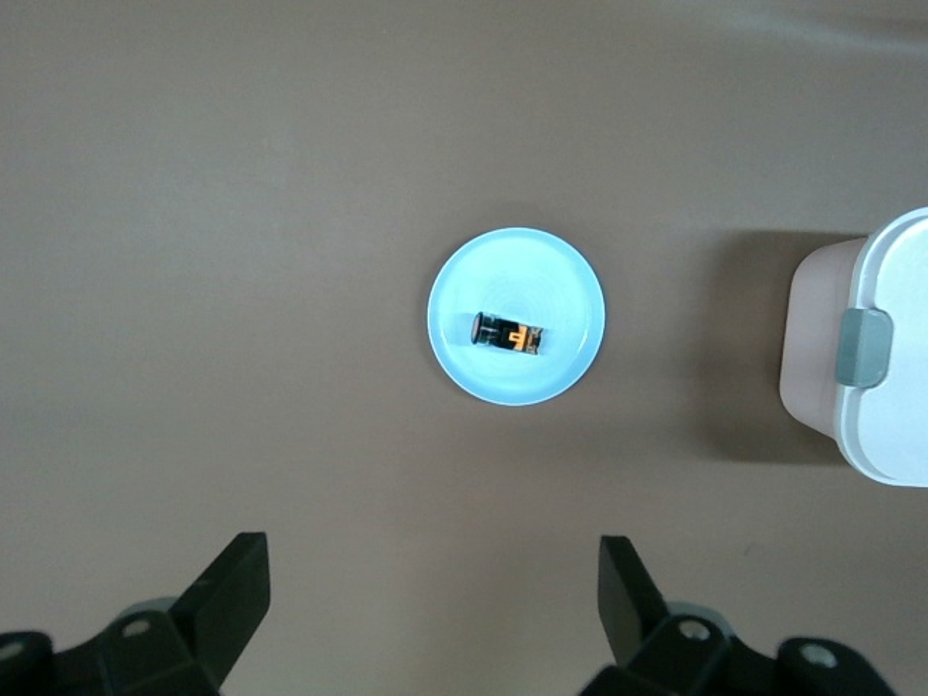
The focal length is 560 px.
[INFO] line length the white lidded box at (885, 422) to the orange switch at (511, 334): 33.4 cm
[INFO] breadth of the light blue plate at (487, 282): 18.9 cm
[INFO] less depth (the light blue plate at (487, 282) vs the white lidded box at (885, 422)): the white lidded box
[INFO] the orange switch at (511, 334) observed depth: 56.7 cm
